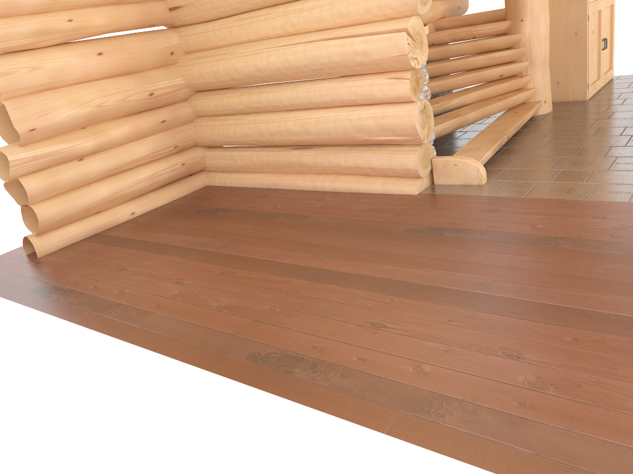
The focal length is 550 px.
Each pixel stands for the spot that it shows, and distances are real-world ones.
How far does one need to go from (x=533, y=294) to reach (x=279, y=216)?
2.81m

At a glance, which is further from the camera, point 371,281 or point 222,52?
point 222,52

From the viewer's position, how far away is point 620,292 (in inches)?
124

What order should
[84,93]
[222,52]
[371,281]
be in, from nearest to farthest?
[371,281], [84,93], [222,52]

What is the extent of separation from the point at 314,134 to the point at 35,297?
311 centimetres

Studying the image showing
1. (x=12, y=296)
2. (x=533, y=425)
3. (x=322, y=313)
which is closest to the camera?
(x=533, y=425)

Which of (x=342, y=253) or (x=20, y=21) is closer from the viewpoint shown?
(x=342, y=253)

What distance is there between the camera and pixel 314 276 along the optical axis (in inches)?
159

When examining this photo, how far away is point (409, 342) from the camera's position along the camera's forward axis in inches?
120

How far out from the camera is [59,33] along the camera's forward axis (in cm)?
555

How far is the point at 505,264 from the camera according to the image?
3706 mm

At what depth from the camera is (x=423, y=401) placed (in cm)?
258

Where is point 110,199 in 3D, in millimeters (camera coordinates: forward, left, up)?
(6125, 2296, 425)

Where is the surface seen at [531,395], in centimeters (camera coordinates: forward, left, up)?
(249, -98, -72)

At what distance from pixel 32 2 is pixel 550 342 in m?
5.40

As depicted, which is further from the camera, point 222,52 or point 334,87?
point 222,52

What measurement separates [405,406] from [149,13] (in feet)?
18.3

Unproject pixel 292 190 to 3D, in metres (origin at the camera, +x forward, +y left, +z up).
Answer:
(6.29, 0.28, 0.54)

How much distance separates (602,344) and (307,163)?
3.94 m

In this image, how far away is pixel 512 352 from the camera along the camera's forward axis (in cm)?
280

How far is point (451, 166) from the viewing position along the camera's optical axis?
17.7 feet

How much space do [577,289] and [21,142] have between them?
5.02 m

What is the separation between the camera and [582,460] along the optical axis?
2112 mm
